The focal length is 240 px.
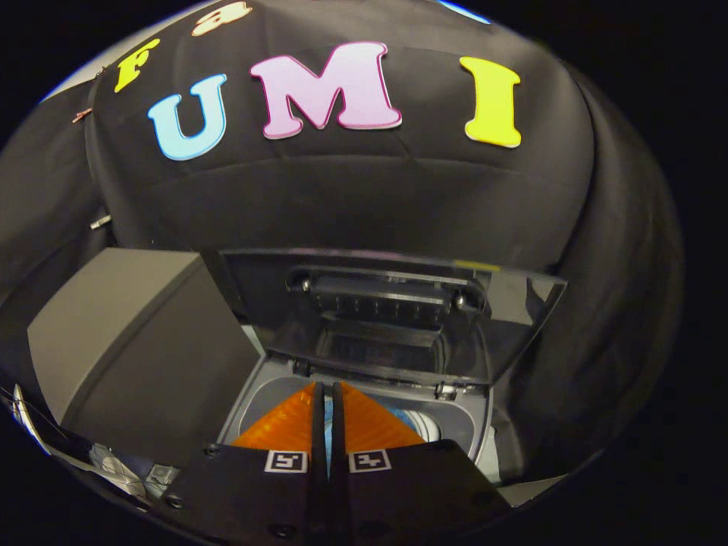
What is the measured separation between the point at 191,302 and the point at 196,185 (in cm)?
63.5

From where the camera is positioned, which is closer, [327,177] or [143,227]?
[327,177]

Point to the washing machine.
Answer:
(472,417)

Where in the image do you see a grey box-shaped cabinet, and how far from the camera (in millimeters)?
(142,341), 171 millimeters

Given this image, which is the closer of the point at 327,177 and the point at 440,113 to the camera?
the point at 440,113

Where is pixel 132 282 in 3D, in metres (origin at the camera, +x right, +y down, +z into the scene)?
(-0.304, 0.013, 0.212)

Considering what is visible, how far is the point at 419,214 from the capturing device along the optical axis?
2.181 ft

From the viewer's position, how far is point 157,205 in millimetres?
672

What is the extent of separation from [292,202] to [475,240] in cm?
56.9

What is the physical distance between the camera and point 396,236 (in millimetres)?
720

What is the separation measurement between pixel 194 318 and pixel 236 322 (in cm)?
9.9

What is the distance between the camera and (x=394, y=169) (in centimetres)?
58.4

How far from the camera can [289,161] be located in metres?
0.58

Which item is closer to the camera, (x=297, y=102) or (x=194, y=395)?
(x=194, y=395)

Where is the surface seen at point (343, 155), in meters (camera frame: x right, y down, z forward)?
(-0.044, -0.354, 0.568)

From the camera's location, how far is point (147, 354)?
0.17 meters

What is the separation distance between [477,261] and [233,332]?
0.72 m

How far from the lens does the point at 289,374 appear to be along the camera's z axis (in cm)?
35.1

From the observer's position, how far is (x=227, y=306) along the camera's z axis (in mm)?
327
